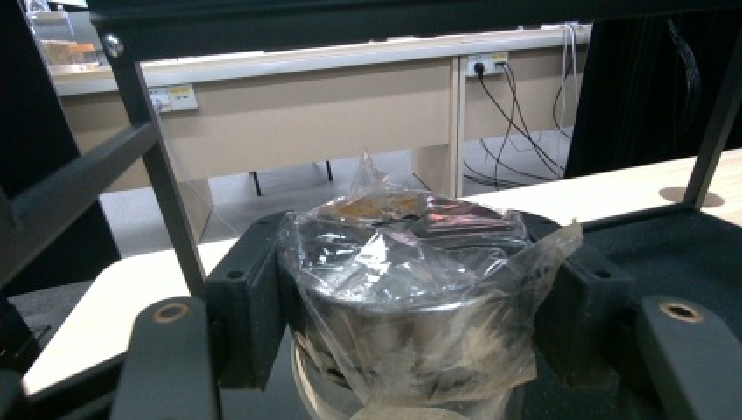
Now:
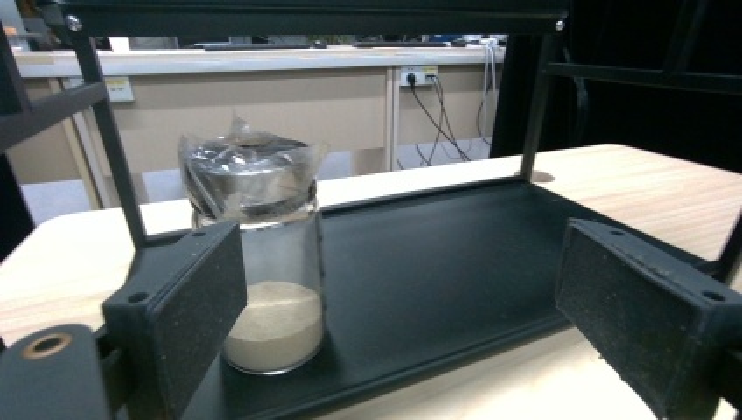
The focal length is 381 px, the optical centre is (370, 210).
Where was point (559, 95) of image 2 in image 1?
[660, 77]
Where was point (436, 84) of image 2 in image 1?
[507, 73]
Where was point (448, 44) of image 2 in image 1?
[520, 26]
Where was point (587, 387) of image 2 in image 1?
out of view
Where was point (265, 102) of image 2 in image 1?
[325, 102]
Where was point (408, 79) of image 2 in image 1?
[476, 69]
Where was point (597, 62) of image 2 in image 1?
[715, 33]
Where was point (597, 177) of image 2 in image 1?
out of view
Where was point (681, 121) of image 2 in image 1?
out of view
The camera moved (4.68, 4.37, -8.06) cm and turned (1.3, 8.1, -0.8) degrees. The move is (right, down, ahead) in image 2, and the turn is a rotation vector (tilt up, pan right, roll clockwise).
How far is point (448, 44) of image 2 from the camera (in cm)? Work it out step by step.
Same point in image 1: (520, 26)
Lens distortion: small
Without the rotation = (520, 26) rotated by (-1.3, -8.1, 0.8) degrees = (462, 46)
Shift in x = 462 - 448 = 14 px
Pixels from centre = 462 - 370 = 92 px
Depth = (focal length * move right - pixels from centre * move ahead) / shift = (381 * 4.68 - 92 * (-8.06)) / 14 = (1783.08 - (-741.52)) / 14 = 2524.6 / 14 = 180.3 cm
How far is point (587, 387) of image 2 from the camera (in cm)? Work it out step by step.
Same point in image 1: out of view, so can't triangulate
Estimated depth ≈ 19.4 cm
